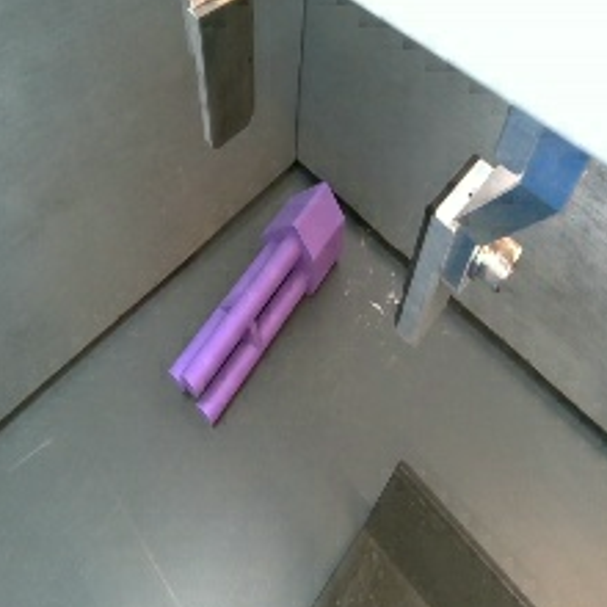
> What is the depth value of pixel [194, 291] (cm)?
It's about 34.8 centimeters away.
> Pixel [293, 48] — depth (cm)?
Maybe 39.7 centimeters.
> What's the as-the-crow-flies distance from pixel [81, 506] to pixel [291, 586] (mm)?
Just about 139 millimeters.
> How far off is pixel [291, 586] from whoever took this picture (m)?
0.257 meters from the camera.
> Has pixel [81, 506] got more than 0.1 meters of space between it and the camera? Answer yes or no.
yes
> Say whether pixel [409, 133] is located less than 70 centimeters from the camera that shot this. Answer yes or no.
yes
